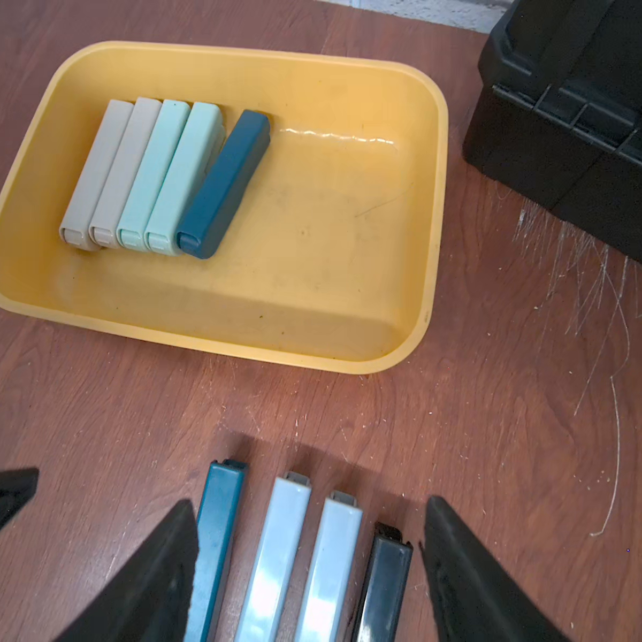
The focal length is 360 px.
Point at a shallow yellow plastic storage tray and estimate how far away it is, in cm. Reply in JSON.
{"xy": [314, 288], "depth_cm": 32.8}
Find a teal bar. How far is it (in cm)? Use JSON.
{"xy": [224, 482], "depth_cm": 26.2}
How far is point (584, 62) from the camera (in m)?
0.221
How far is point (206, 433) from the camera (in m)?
0.303
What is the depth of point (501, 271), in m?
0.324
